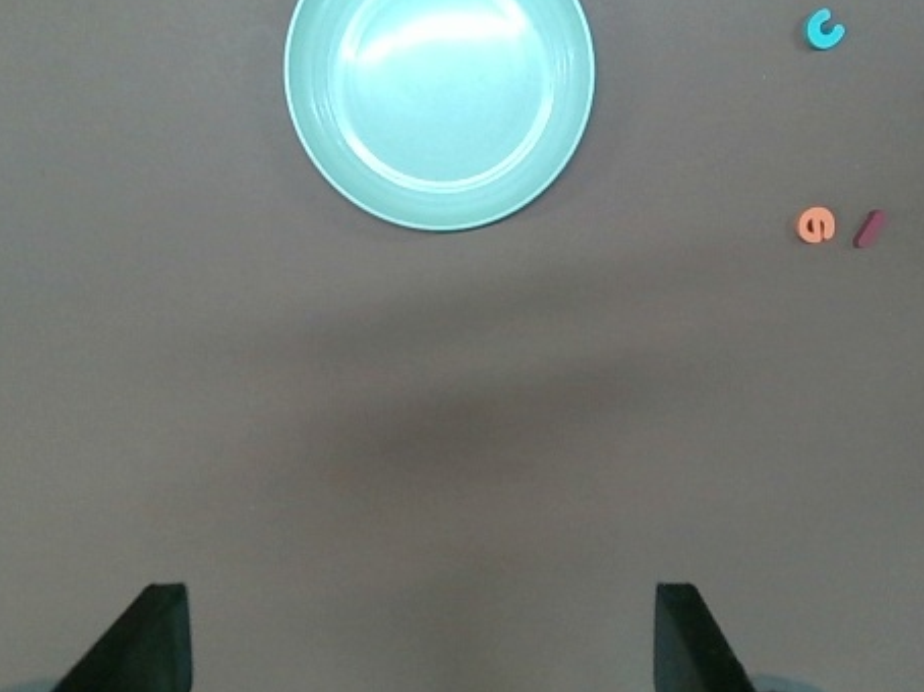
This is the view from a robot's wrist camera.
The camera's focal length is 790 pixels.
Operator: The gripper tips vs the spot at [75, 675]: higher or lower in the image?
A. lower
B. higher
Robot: B.
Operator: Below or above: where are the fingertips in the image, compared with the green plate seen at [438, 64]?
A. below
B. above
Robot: A.
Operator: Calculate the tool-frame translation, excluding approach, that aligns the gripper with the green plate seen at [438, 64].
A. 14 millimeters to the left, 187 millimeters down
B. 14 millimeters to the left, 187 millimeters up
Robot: B.
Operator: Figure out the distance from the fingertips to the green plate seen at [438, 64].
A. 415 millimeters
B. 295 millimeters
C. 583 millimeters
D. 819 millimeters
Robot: A.
